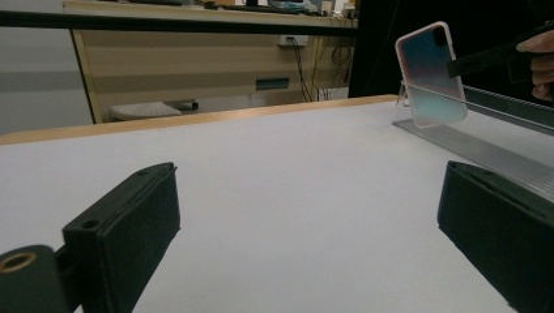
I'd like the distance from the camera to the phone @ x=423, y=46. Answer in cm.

Around 41.9 centimetres.

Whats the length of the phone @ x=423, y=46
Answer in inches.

It's about 5.7 inches long.

